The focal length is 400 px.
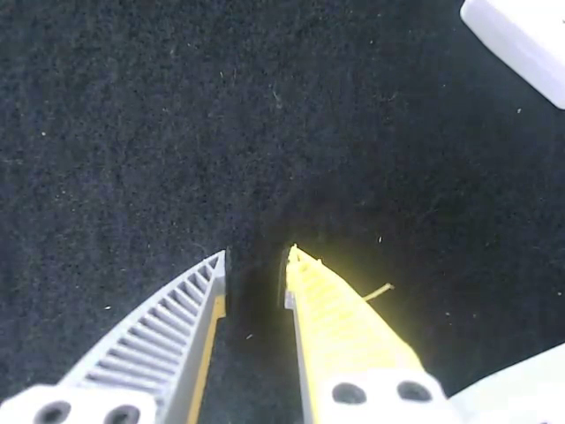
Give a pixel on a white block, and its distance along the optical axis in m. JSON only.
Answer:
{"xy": [520, 41], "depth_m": 0.120}

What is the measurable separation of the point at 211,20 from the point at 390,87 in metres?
0.064

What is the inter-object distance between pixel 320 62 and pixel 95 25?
0.254 ft

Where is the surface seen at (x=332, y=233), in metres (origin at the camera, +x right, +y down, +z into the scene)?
(0.020, 0.009, 0.130)

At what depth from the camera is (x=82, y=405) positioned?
66 millimetres

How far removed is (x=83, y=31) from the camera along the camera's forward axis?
0.137 metres

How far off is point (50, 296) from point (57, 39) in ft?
0.282

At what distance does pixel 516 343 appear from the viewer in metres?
0.126

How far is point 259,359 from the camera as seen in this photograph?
5.02 inches

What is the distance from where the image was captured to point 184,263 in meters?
0.130

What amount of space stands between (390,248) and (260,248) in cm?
4.2

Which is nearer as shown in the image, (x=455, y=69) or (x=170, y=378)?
(x=170, y=378)

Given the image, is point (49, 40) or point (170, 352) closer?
point (170, 352)

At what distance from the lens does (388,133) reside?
132 mm

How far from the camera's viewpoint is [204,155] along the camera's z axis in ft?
0.435

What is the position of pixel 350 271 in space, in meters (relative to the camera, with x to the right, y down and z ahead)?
(0.025, 0.021, 0.129)

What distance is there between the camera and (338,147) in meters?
0.132
